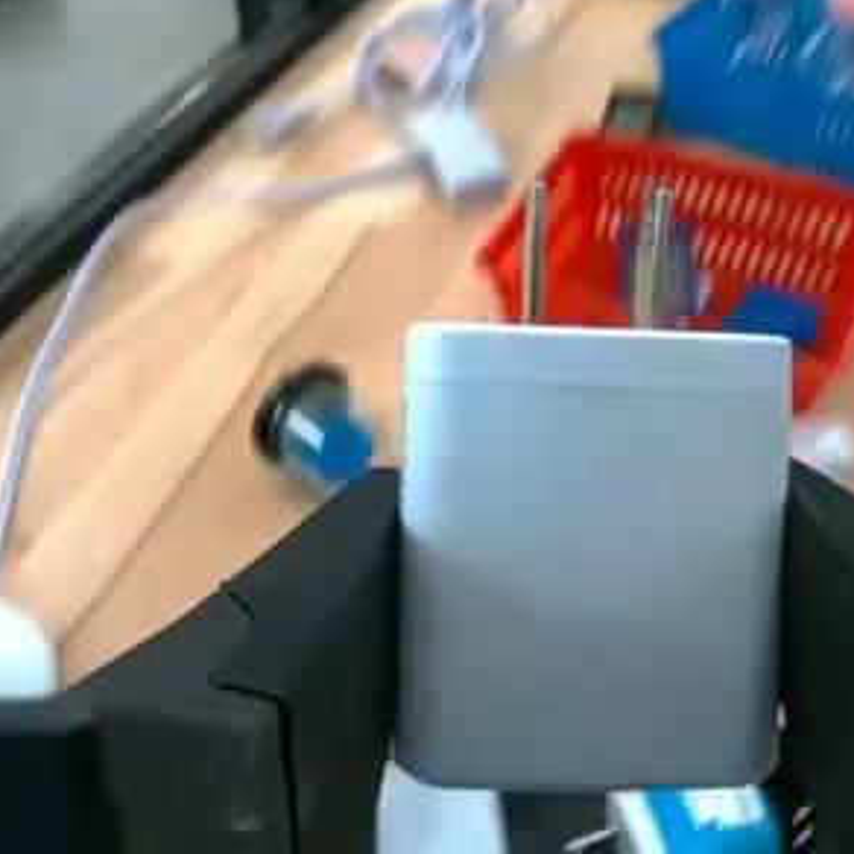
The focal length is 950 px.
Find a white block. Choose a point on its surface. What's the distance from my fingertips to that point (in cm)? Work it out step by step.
Where the fingertips would meet: at (584, 502), depth ≈ 11.0 cm
White block: at (595, 545), depth ≈ 9.0 cm
Ahead = object depth - fingertip depth = 9.0 - 11.0 = -2.0 cm
Right of the fingertips ≈ -0.1 cm
Down from the fingertips ≈ 0.1 cm
Distance = √(ahead² + right² + down²) = √((-2.0)² + (-0.1)² + 0.1²) = 2.0 cm
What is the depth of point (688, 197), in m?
0.445
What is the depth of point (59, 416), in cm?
41.6
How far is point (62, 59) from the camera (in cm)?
240.0
